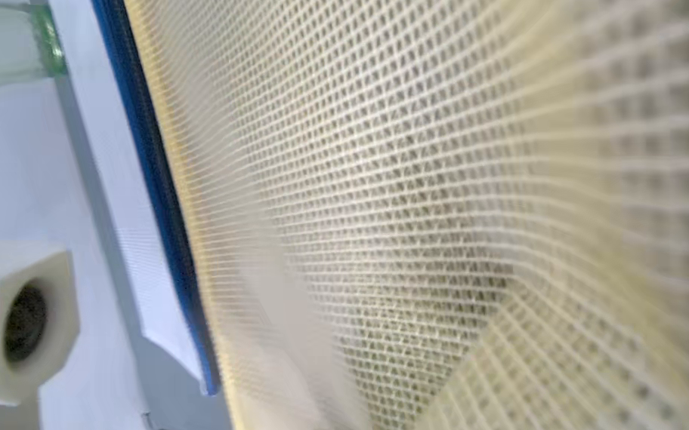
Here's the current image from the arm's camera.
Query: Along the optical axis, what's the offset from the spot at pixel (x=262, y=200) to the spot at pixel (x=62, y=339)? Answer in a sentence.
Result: I'd say -3.7 cm.
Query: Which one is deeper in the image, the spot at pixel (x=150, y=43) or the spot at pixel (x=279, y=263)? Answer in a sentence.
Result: That's the spot at pixel (x=150, y=43).
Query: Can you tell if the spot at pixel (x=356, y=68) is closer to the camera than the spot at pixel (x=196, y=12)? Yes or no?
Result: Yes
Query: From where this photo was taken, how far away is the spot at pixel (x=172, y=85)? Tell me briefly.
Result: 21.2 cm, roughly.
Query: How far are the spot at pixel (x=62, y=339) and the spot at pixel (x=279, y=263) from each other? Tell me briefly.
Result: 6.1 cm
